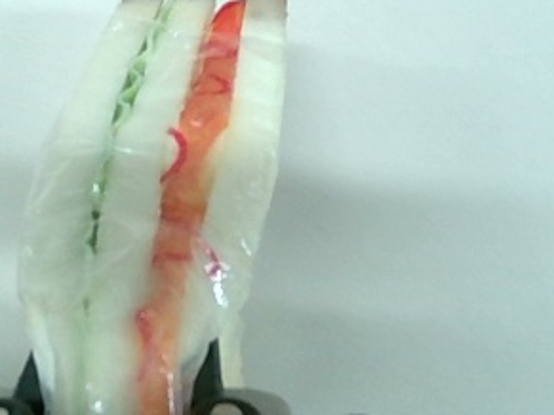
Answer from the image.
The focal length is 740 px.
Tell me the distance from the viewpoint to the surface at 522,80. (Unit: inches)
11.0 inches.

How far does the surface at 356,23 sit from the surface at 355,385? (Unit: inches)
5.3 inches.

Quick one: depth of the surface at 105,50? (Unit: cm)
15.6 centimetres.

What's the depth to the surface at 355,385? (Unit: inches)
11.5 inches.

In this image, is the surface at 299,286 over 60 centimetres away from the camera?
No.

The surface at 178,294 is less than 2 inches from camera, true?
No.

